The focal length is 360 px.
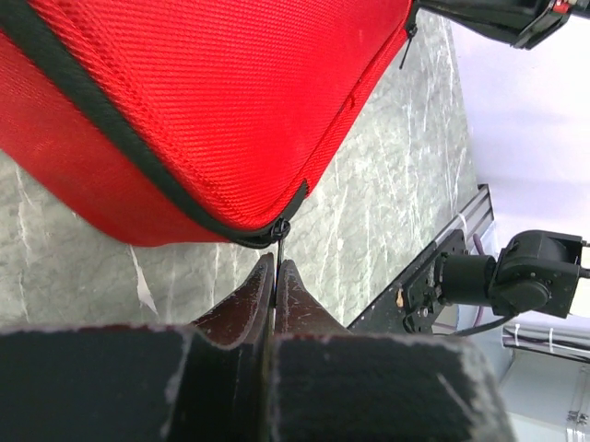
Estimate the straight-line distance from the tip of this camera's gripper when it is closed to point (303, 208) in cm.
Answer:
14.3

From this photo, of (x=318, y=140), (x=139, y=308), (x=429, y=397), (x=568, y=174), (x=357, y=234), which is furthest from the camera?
(x=568, y=174)

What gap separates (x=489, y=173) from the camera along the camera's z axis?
656 mm

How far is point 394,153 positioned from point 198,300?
28.4 cm

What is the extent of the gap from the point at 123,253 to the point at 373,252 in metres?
0.246

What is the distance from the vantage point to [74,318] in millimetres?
166

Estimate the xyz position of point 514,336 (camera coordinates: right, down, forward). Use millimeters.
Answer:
(431, 221, 696)

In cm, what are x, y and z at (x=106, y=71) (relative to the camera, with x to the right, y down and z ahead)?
(-4.2, -3.4, 8.0)

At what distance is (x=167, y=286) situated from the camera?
20.1 centimetres

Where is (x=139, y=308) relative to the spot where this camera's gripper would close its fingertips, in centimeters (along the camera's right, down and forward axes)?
(-7.5, 2.7, 4.0)

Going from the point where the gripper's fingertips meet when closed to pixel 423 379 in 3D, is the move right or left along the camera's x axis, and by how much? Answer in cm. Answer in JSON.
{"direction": "right", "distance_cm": 1.7}

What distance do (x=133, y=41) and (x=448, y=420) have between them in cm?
9.5

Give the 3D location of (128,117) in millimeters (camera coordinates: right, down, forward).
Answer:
(-39, -25, 86)

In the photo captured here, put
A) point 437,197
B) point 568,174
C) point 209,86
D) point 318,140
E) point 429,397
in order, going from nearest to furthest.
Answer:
point 429,397 < point 209,86 < point 318,140 < point 437,197 < point 568,174

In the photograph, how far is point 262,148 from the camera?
0.390ft

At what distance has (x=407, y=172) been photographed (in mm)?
429

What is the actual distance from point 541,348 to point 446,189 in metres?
0.396

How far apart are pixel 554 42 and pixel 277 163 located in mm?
619

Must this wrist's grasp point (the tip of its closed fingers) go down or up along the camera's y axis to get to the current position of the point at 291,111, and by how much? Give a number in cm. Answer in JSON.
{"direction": "up", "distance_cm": 5.8}

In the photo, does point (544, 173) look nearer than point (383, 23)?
No

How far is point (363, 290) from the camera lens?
347 millimetres

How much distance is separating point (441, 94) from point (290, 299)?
0.524 metres

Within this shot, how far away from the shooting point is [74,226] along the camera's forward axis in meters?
0.168

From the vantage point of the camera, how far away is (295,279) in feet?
0.382

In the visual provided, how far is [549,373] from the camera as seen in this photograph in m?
0.647

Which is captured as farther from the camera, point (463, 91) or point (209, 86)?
point (463, 91)

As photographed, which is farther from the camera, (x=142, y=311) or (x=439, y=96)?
(x=439, y=96)
